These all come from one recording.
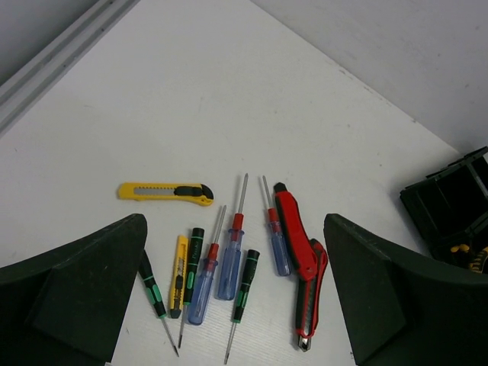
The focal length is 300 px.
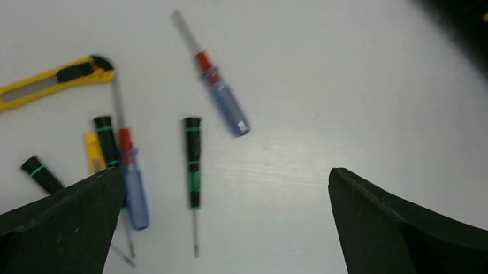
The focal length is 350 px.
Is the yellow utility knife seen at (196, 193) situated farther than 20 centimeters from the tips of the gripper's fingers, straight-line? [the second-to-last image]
yes

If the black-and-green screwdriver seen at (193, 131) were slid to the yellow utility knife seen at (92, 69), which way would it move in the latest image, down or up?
up

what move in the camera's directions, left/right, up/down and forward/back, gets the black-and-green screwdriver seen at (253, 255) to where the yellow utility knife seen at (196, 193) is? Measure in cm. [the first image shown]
left 7.8, up 8.5 and back 0.3

